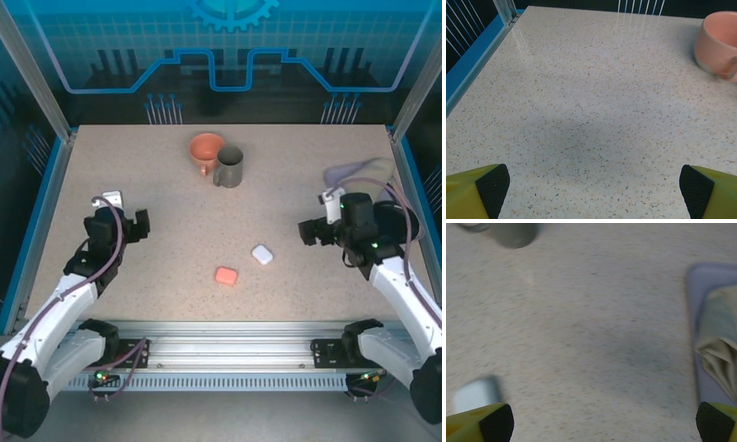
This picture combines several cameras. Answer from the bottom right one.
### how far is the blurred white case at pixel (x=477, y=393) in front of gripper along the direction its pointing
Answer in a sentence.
For the fingertips to be even with the blurred white case at pixel (x=477, y=393), the arm must advance 98 millimeters.

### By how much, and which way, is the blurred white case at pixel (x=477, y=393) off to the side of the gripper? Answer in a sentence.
The lateral offset of the blurred white case at pixel (x=477, y=393) from the gripper fingertips is 144 millimeters left.

